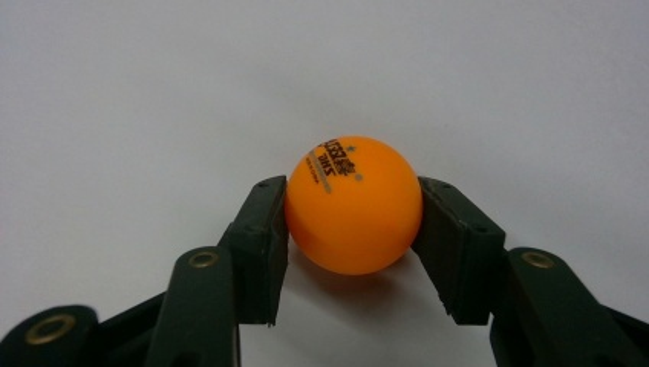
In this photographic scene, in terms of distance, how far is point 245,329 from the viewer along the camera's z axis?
104 millimetres

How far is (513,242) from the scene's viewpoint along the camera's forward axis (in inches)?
4.79

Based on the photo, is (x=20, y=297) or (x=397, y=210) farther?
(x=20, y=297)

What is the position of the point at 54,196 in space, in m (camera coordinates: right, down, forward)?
(-0.098, 0.005, 0.120)

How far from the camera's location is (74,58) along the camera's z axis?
141 millimetres

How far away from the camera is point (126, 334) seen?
60 millimetres

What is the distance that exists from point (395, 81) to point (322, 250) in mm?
95

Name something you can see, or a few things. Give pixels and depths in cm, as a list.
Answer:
- orange ping-pong ball (352, 205): 7.0 cm

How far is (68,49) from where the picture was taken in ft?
0.467

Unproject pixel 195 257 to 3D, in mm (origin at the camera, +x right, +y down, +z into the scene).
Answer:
(-26, 15, 68)

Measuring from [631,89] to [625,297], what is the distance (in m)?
0.094

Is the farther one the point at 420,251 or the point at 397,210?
the point at 420,251

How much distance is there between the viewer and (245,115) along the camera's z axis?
13.5cm

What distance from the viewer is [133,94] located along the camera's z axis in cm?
13.6

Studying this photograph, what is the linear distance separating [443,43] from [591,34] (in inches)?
2.93

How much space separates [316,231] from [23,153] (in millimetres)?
125

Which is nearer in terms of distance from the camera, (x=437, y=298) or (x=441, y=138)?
(x=437, y=298)

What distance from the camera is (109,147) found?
0.418 ft
